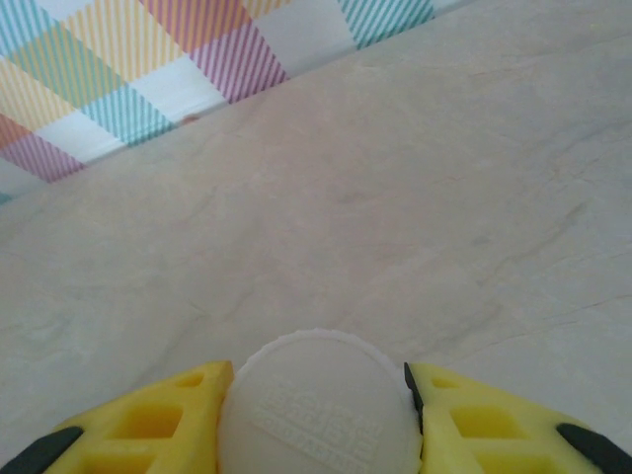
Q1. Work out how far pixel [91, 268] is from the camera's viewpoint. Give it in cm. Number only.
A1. 48.8

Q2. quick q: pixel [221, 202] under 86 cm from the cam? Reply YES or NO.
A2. YES

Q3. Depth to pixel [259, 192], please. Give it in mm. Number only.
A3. 418

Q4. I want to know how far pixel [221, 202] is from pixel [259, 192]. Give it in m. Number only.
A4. 0.048

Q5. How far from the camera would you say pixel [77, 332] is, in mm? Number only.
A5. 455

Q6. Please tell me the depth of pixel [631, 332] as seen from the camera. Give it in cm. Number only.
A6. 24.3

